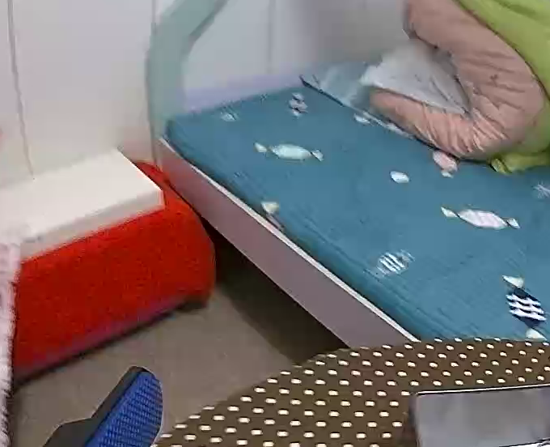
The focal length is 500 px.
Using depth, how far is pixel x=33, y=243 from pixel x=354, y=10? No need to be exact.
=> 1.3 meters
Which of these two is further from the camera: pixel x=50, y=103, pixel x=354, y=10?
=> Pixel x=354, y=10
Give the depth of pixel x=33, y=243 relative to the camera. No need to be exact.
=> 1.0 meters
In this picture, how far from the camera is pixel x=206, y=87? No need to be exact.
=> 1.5 meters
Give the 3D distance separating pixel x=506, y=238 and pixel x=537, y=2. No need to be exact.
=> 0.7 meters
